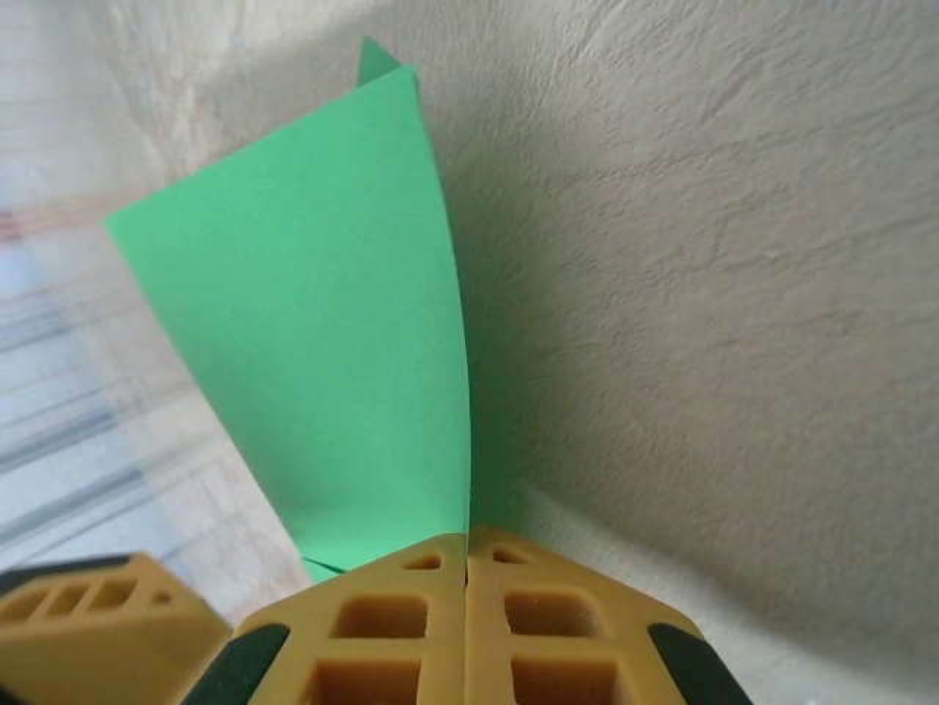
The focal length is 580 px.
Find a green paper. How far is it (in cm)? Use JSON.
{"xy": [295, 270], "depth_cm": 10.3}
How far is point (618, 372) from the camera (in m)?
0.081
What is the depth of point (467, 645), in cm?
6.1
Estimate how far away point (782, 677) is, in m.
0.080
